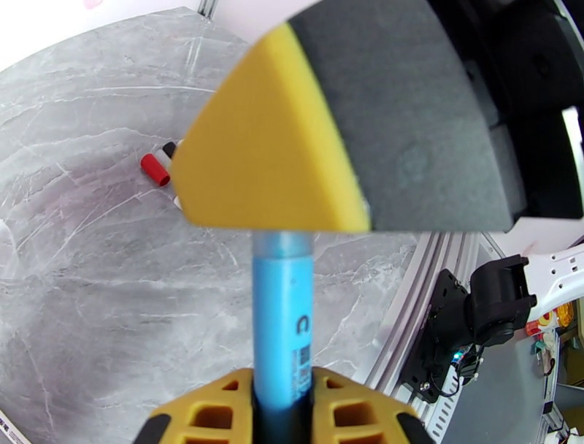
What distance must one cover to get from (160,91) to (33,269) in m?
0.294

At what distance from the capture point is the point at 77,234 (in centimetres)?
24.2

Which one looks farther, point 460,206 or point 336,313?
point 336,313

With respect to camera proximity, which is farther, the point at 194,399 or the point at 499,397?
the point at 499,397

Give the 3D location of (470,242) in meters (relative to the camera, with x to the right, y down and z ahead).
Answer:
(0.346, 0.023, 0.494)

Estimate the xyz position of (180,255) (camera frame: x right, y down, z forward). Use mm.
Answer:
(-100, 24, 279)

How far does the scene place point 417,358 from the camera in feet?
1.037

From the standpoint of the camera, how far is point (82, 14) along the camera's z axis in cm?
34.5

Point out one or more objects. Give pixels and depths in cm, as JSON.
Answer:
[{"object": "blue pen", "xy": [282, 307], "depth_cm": 7.5}]

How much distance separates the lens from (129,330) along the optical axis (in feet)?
0.741

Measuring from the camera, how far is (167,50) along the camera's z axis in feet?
1.413

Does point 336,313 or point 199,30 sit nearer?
point 336,313

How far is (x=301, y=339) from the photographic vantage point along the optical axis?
0.254 feet

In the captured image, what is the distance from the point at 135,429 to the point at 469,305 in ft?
1.211

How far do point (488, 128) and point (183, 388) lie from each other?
0.864 feet

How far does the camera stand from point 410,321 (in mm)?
350

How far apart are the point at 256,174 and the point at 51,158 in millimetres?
347

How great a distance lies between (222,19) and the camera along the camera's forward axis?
589 millimetres
